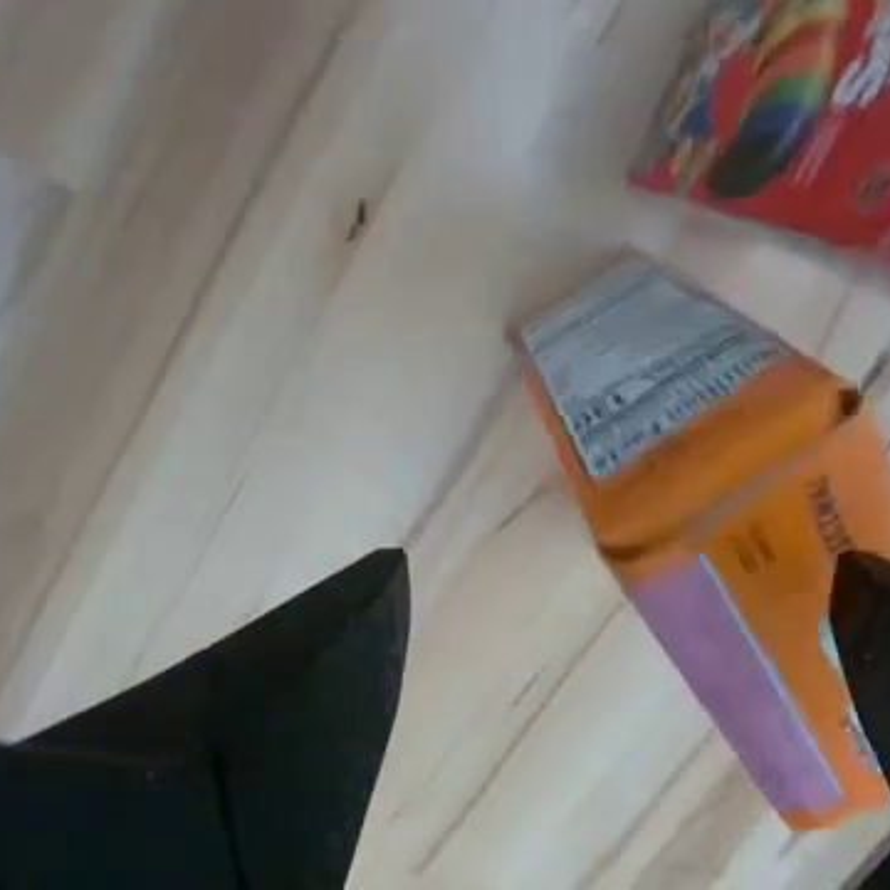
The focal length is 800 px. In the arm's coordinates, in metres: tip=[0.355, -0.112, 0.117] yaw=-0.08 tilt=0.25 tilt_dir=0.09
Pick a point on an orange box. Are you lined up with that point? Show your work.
Orange box: pixel (740, 532)
Going straight down, the gripper lands at: (628, 584)
Error right in the image ≈ 0.013 m
Error up in the image ≈ 0.008 m
Image right, in the arm's axes = (cos(yaw), sin(yaw)) = (cos(-0.08), sin(-0.08)) = (0.997, -0.080)
Image up, in the arm's axes = (-sin(yaw), cos(yaw)) = (0.080, 0.997)
Move = error right * image right + error up * image up = 0.013 * (0.997, -0.080) + 0.008 * (0.080, 0.997) = (0.014, 0.007) m
New position = tip + move = (0.355, -0.112) + (0.014, 0.007) = (0.369, -0.105) m
Length of the move = sqrt(0.014^2 + 0.007^2) = 0.016 m
Lined up (within 0.02 m)? 0.016 < 0.02, so yes
